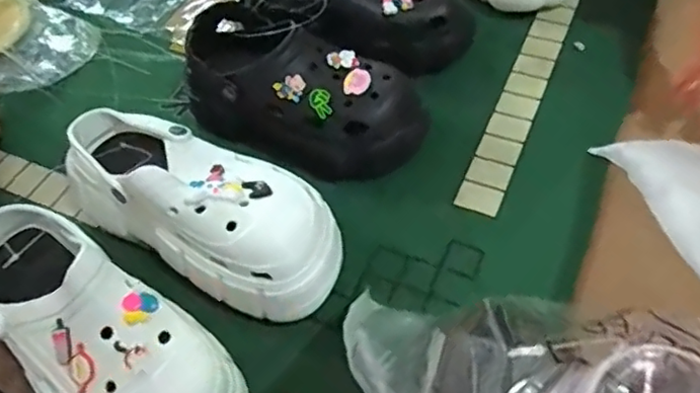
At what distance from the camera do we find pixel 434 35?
62.0 cm

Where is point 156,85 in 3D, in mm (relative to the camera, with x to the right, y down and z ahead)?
(-218, -125, 690)

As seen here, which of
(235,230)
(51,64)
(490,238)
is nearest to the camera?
(235,230)

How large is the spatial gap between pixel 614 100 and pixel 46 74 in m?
0.612

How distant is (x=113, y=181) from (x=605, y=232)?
0.412 meters

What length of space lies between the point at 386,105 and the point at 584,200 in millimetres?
195

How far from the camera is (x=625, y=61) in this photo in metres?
0.659

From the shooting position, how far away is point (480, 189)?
0.567 m

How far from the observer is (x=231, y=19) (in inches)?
23.44

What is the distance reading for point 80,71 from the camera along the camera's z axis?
698mm

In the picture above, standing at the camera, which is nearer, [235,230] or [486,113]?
[235,230]

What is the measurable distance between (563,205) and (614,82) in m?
0.166

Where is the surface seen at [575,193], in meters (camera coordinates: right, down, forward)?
(0.203, -0.002, 0.561)

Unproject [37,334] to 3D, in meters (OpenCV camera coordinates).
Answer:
(-0.216, 0.096, 0.425)

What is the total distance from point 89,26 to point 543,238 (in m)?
0.572

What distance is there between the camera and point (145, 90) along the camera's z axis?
688 millimetres

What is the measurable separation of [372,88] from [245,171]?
0.447 feet

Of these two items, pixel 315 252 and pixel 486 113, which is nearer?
pixel 315 252

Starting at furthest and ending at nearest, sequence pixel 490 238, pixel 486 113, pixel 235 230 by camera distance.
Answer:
pixel 486 113 > pixel 490 238 > pixel 235 230

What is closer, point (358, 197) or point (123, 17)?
point (358, 197)

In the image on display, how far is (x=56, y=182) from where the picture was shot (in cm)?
61.3

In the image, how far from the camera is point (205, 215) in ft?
1.509

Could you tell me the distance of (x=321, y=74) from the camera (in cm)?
55.7
